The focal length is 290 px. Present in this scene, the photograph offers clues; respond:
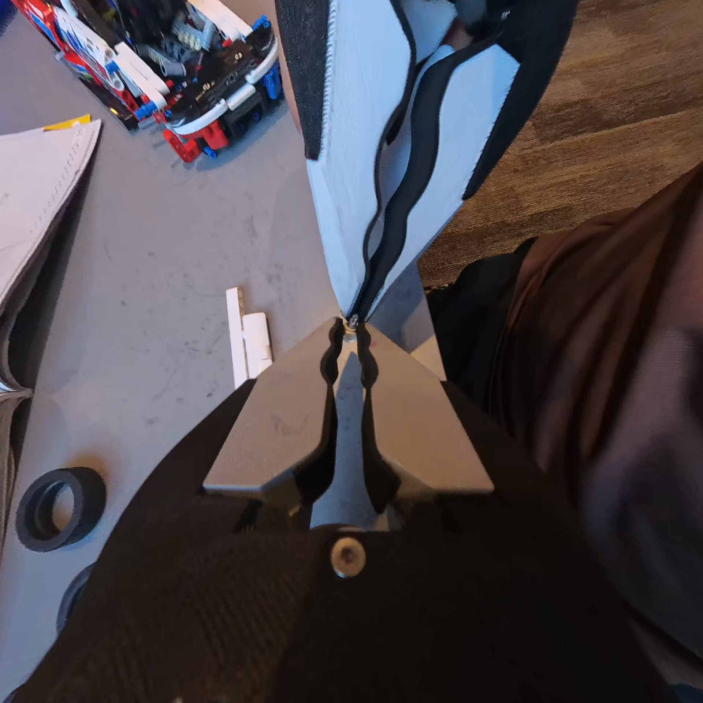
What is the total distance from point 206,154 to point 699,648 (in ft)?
1.43

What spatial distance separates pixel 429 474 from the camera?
6.7 centimetres

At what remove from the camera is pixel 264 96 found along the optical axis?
23.1cm

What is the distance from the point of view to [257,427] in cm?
7.9

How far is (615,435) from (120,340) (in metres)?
0.31

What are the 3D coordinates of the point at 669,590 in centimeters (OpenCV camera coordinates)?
(15.3, 11.5, 14.1)

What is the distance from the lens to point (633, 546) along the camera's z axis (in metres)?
0.15

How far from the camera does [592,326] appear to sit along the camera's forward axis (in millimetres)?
175

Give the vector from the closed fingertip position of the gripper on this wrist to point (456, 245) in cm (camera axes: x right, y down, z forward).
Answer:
(33.6, -32.4, 79.2)

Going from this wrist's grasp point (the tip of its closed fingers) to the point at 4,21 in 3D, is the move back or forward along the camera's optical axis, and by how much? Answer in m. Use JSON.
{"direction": "forward", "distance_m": 0.197}

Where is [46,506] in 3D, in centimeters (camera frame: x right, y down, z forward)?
(-18.3, 9.3, 17.7)

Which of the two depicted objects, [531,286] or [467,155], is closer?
[467,155]

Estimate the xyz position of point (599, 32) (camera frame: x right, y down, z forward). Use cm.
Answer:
(91.4, -117.8, 108.7)

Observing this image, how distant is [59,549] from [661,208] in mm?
407

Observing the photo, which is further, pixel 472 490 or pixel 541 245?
pixel 541 245

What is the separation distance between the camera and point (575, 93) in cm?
103.1

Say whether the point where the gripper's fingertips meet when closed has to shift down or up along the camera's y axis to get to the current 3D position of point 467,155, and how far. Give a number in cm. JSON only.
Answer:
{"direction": "up", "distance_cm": 5.4}

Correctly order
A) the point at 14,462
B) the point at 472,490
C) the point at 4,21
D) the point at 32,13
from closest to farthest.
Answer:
the point at 472,490
the point at 14,462
the point at 32,13
the point at 4,21

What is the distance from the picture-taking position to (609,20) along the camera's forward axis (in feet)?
3.59

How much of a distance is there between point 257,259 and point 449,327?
19.3cm

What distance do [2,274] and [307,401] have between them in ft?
0.91

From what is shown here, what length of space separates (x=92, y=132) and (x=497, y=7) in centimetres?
34.5

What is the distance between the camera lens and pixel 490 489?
0.211ft

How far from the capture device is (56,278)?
0.23 meters

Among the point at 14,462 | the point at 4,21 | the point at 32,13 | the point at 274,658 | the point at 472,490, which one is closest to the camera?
the point at 274,658

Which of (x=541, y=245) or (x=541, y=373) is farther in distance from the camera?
(x=541, y=245)

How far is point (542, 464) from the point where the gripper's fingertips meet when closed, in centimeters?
15.7
